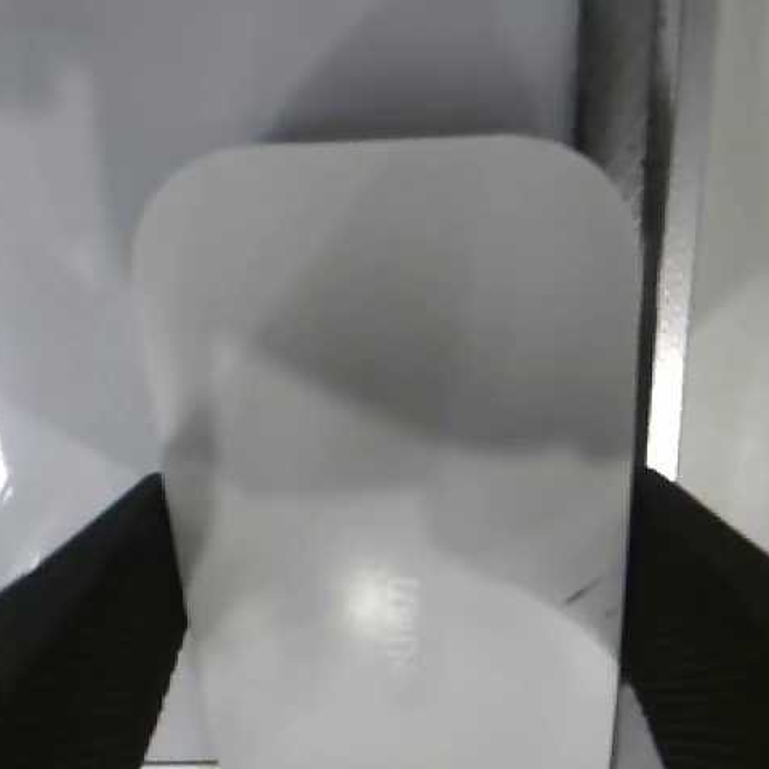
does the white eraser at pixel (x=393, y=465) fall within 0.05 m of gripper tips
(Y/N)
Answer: Y
